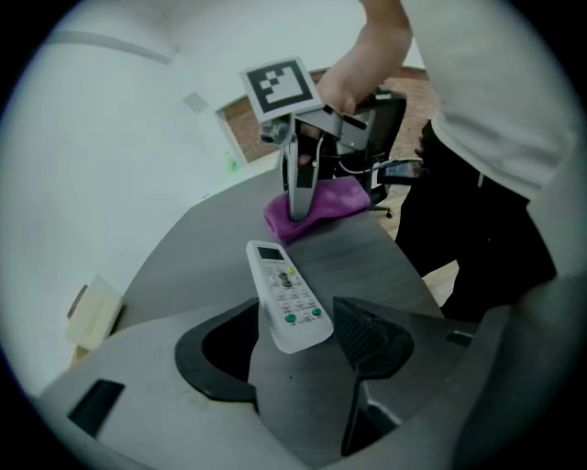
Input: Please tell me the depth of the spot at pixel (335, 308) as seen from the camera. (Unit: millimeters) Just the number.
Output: 87
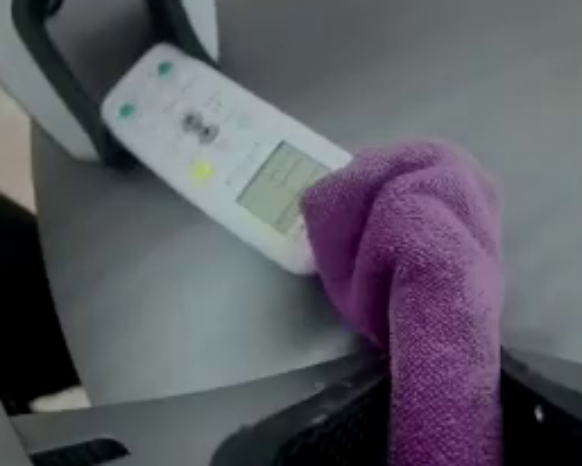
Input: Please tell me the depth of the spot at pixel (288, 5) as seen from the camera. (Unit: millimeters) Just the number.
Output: 186
